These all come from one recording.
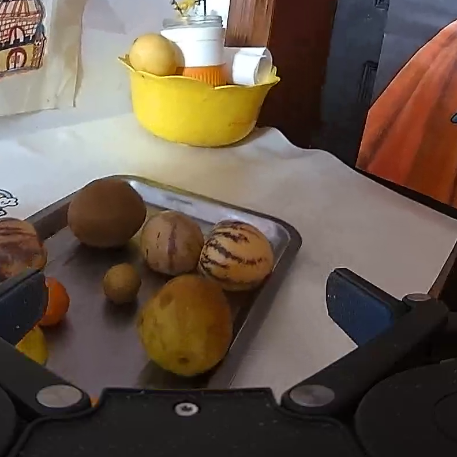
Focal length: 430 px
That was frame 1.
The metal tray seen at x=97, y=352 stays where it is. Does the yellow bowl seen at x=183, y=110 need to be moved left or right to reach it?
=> left
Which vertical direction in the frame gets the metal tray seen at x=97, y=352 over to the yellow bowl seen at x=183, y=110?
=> up
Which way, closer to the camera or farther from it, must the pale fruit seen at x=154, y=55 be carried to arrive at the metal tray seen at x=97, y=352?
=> closer
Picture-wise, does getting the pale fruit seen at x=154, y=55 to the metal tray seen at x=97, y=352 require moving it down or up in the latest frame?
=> down
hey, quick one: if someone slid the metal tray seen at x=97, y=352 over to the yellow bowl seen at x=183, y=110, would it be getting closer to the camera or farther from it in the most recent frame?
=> farther
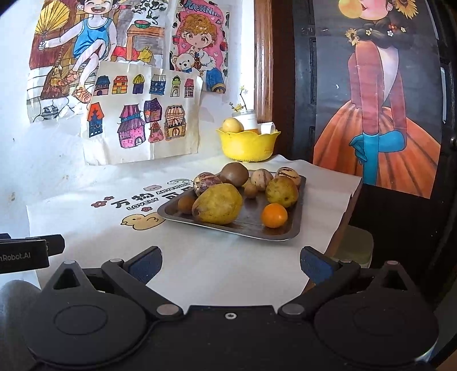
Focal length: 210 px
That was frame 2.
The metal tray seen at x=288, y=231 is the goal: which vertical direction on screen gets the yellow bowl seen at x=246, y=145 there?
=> down
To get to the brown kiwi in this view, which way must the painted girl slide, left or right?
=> left
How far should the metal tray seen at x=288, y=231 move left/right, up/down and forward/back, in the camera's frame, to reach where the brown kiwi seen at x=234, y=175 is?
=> 0.064 m to the left, 0.088 m up and 0.183 m forward
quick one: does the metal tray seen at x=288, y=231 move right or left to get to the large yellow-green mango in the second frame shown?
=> left
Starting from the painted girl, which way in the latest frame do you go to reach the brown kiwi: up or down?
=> down
